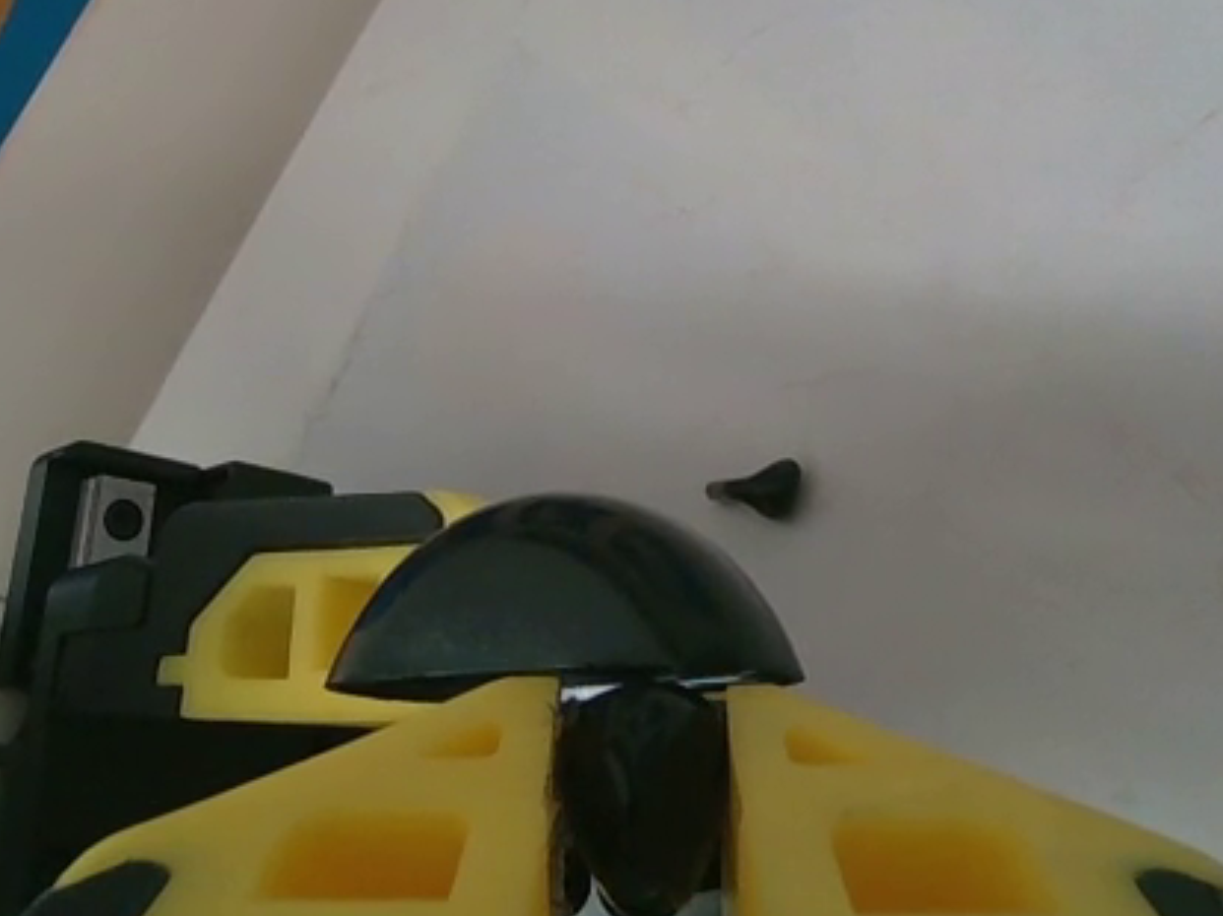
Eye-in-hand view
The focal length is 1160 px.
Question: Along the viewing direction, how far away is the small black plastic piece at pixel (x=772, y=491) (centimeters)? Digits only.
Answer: 30.4

